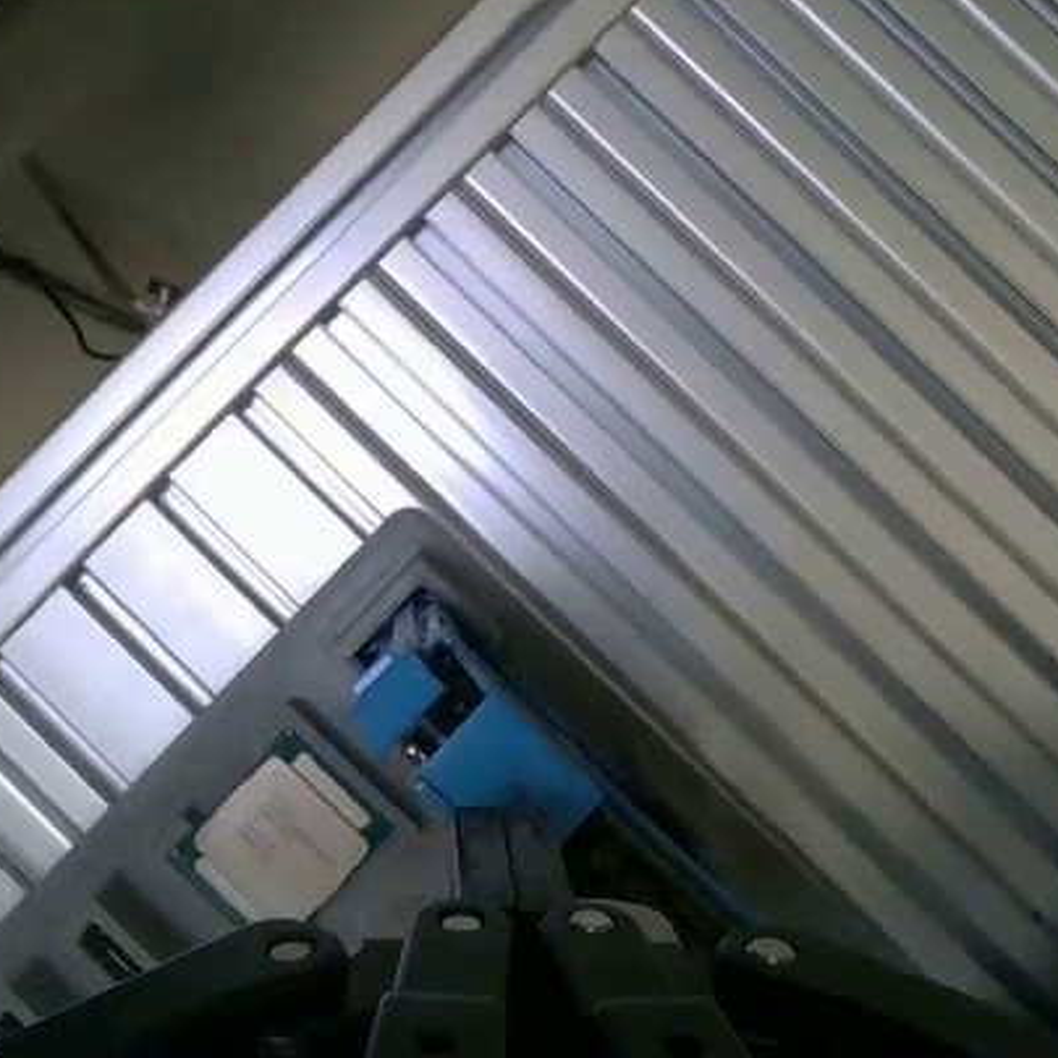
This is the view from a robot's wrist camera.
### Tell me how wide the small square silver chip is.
4.8 cm.

